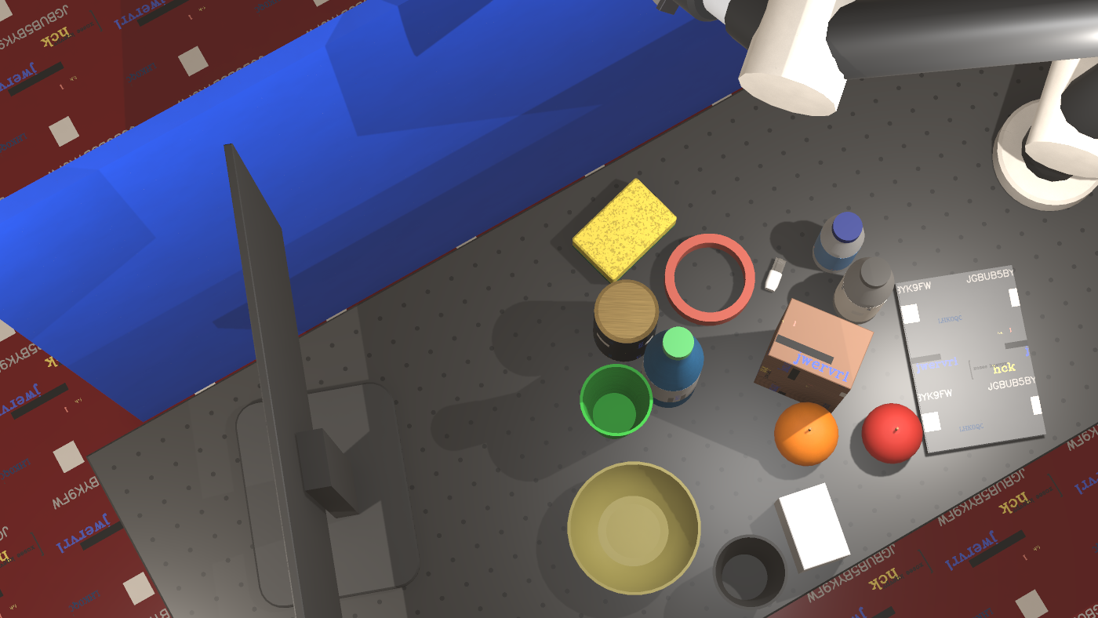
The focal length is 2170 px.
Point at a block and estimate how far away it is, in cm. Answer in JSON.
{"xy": [812, 528], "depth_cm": 222.2}
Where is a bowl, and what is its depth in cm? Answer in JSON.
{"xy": [634, 528], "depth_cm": 227.8}
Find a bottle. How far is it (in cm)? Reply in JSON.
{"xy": [863, 290], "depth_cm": 219.7}
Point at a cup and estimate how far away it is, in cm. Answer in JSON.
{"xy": [750, 572], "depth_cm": 226.8}
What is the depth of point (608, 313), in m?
2.201
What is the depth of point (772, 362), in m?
2.167
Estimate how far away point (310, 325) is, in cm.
310.4
